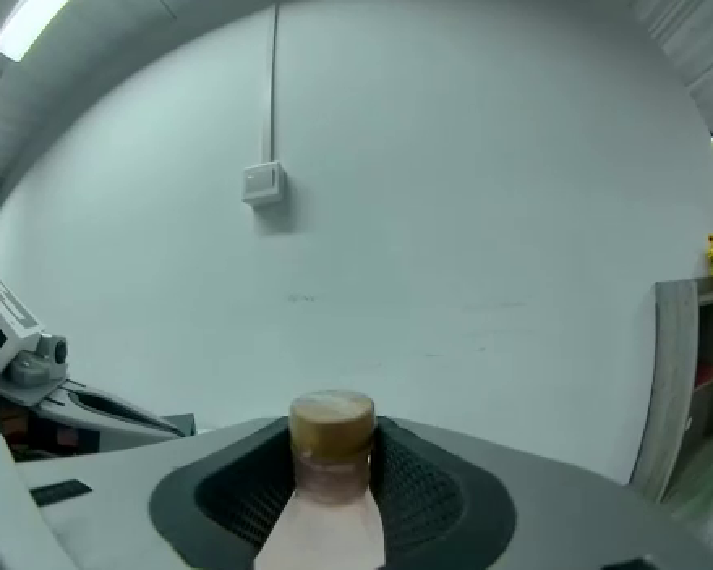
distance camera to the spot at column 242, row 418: 19.7 inches
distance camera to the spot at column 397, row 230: 20.2 inches
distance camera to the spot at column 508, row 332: 18.6 inches
